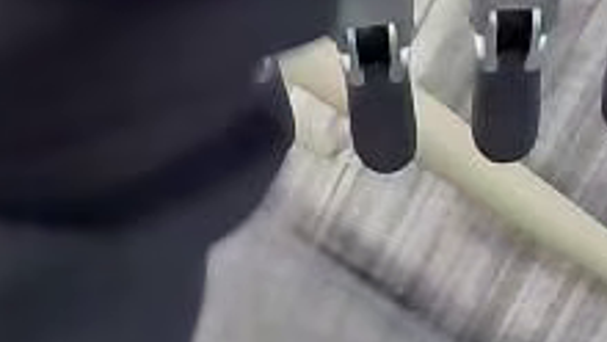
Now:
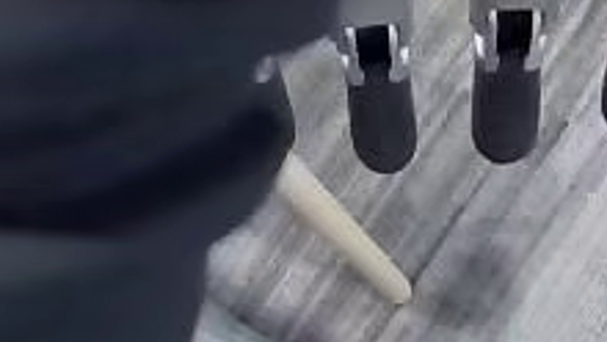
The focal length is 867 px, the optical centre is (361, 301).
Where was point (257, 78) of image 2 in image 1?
on the gripper
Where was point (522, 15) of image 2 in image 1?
on the gripper
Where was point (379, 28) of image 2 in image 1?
on the gripper
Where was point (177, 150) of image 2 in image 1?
on the gripper
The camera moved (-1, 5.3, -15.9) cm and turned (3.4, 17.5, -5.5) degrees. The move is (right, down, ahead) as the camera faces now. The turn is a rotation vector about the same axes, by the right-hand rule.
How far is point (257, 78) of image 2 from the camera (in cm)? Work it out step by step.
In image 1: it moves with the camera, so can't triangulate
Estimated depth ≈ 6.5 cm
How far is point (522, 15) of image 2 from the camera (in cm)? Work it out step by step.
In image 1: it moves with the camera, so can't triangulate
Estimated depth ≈ 15.8 cm
